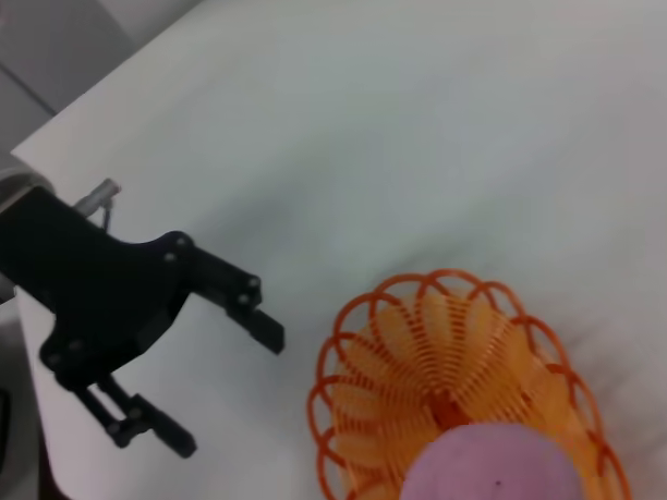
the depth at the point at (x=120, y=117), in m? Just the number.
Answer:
0.624
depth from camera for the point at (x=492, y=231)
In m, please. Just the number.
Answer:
0.382
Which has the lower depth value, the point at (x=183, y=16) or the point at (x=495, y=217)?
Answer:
point at (x=495, y=217)
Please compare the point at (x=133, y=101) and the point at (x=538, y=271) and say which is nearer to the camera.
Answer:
point at (x=538, y=271)
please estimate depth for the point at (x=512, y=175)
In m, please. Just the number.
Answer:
0.397
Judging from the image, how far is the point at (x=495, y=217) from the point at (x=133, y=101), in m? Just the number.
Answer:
0.394
